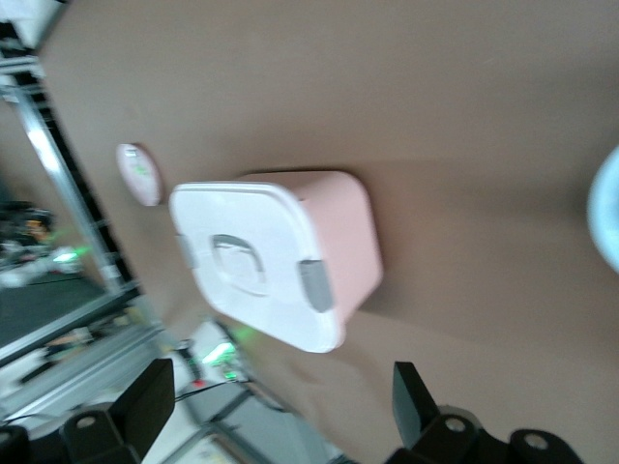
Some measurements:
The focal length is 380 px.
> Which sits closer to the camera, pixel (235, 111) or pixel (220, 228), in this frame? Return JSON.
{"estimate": "pixel (220, 228)"}
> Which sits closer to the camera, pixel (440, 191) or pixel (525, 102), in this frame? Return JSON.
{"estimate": "pixel (525, 102)"}
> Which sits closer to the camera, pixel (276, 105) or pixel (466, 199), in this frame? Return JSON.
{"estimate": "pixel (466, 199)"}
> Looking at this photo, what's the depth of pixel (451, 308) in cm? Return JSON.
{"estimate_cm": 51.4}
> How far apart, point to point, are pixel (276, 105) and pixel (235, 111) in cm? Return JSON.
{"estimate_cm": 11.2}
